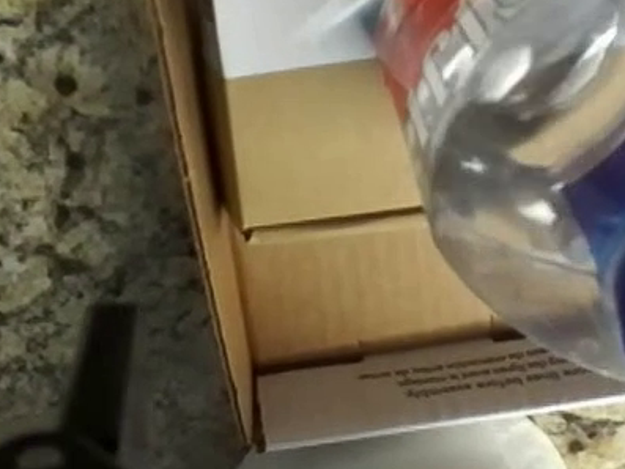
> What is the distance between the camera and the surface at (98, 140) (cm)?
about 34.7 cm
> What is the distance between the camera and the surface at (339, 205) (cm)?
about 33.4 cm
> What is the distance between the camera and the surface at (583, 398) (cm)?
about 36.3 cm
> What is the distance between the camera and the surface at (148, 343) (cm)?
about 38.0 cm
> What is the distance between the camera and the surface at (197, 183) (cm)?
about 31.7 cm
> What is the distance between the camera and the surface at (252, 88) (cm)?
about 31.5 cm
